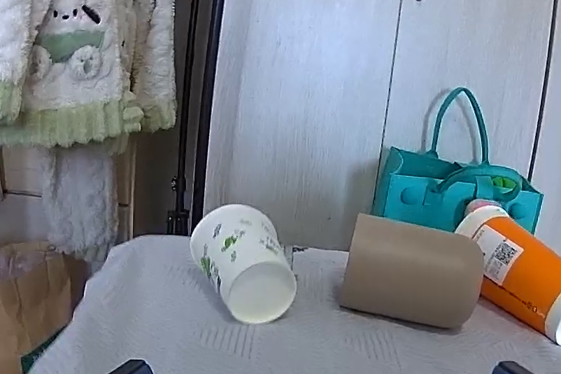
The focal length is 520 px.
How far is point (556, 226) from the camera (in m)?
1.130
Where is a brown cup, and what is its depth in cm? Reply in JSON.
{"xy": [409, 279], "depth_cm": 38.0}
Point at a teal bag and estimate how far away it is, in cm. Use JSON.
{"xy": [455, 181], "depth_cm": 85.4}
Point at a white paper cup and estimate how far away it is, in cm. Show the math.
Pixel: (245, 272)
Opposite edges: (214, 284), (279, 241)
Size in pixels = √((279 − 214)² + (284 − 241)²) = 78 px
Actual size ≈ 5.7 cm
Depth = focal length × actual size / size in pixels = 520 × 5.7 / 78 = 38.0 cm
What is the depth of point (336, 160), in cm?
102.2
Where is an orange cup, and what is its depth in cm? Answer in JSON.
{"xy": [535, 276], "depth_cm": 40.5}
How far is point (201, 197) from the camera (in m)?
1.008
